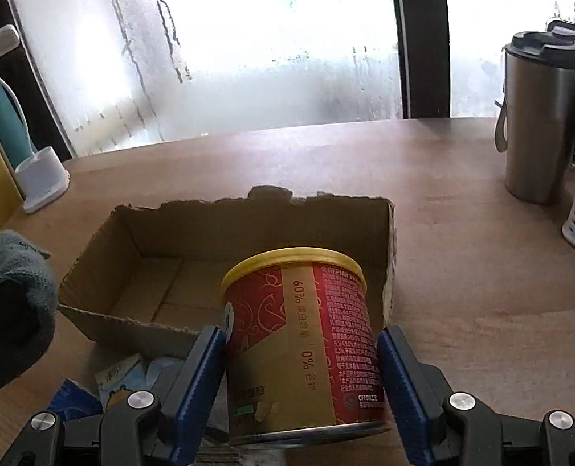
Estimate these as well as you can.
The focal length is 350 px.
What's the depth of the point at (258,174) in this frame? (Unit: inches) Around 17.6 inches.
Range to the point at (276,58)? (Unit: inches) Its depth is about 20.8 inches.
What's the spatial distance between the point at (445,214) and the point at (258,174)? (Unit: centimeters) 23.6 centimeters
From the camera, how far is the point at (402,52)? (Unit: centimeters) Depth: 47.4 centimeters.
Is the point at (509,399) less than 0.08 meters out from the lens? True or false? False.
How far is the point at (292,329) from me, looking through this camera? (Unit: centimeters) Approximately 10.3 centimeters.
